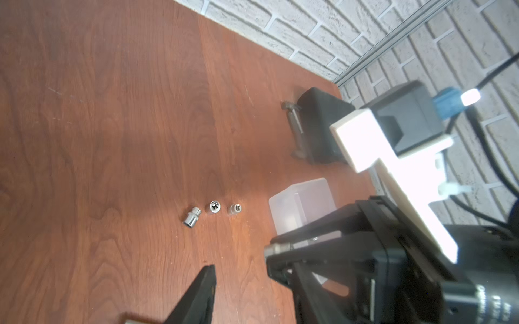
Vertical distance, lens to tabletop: 10.9 inches.
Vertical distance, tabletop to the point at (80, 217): 0.0 inches.
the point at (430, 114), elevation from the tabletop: 10.4 inches.
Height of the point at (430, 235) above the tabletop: 9.5 inches.
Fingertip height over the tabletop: 7.4 inches.
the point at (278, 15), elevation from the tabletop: 2.9 inches.
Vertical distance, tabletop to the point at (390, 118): 9.8 inches.
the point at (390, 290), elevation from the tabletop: 8.4 inches.
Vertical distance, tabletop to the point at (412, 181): 9.6 inches.
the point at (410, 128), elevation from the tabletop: 10.0 inches.
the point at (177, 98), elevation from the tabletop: 0.0 inches.
